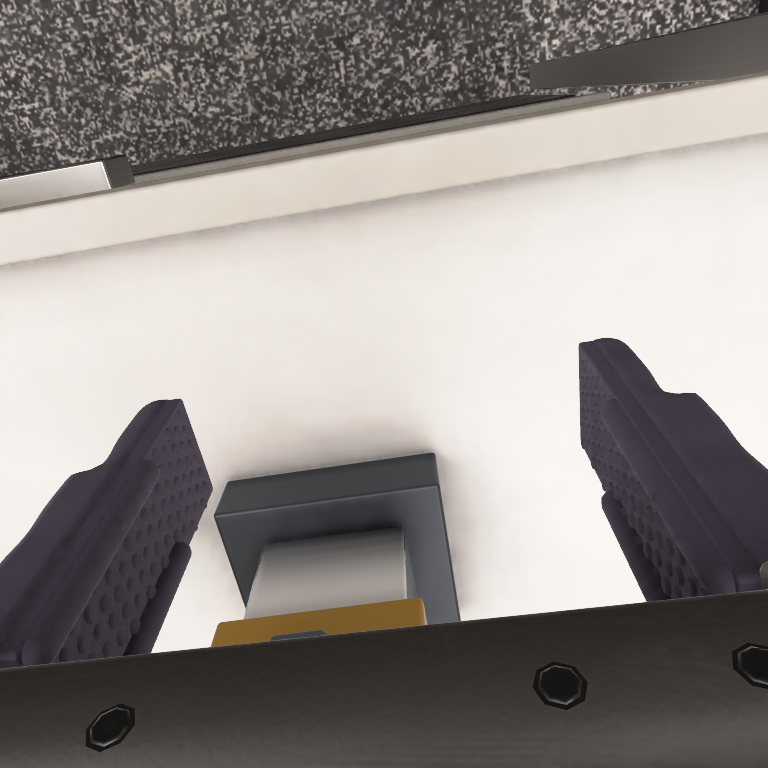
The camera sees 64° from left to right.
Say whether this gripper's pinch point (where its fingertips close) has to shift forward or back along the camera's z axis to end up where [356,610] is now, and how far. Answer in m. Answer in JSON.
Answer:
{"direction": "forward", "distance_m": 0.089}

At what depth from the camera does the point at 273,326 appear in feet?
0.942

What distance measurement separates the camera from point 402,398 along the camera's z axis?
30.3 cm

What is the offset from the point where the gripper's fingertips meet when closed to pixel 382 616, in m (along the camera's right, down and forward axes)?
(-0.001, 0.081, 0.084)

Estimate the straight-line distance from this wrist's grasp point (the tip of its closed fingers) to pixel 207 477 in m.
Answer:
0.049

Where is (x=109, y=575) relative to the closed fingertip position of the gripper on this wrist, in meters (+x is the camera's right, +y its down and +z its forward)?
(-0.048, 0.025, -0.045)

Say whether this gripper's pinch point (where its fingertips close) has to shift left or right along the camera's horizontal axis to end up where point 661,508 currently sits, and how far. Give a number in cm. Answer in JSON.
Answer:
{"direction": "right", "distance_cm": 4.2}

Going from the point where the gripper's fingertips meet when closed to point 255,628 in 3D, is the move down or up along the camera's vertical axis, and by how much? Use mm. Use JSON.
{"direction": "down", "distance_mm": 87}

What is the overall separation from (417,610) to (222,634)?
7.7 cm

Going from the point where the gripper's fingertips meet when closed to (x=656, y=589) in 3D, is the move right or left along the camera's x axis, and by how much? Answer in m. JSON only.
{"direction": "right", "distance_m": 0.046}

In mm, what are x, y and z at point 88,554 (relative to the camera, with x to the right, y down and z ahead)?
(-49, 28, 102)

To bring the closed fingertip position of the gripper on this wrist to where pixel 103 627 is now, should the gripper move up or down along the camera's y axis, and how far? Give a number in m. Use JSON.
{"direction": "down", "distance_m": 0.032}

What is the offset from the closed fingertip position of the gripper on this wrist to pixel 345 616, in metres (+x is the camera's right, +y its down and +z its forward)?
(-0.015, 0.082, 0.088)

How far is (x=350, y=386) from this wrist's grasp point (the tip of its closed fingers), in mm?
148

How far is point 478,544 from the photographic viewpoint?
0.341 metres

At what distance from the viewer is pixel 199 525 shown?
336 millimetres

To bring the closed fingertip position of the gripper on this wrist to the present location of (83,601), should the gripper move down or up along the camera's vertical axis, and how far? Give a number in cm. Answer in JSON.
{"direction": "down", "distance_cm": 2.5}

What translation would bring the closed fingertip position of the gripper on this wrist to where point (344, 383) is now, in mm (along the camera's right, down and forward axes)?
(-19, -9, 146)
